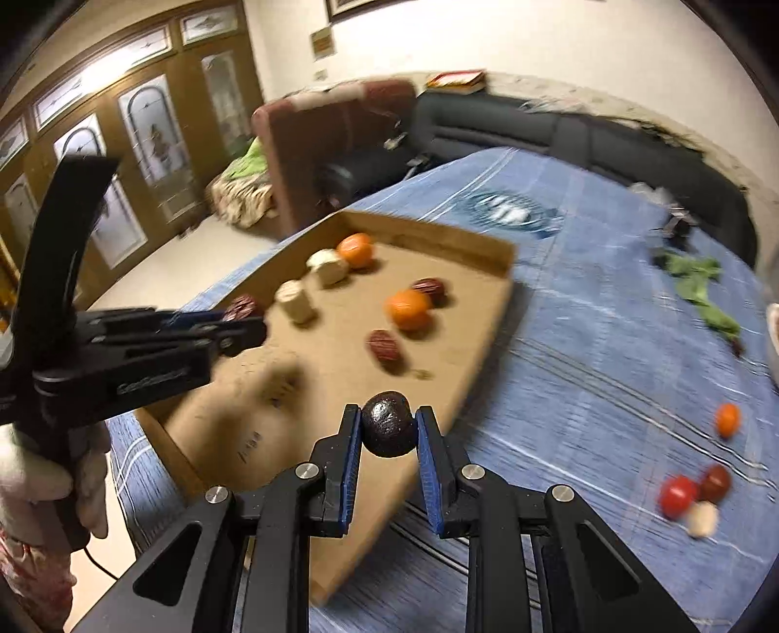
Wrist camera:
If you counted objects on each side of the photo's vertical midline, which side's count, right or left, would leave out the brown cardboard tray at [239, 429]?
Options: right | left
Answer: right
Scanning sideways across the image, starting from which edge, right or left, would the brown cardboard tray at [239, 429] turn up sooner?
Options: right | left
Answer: left
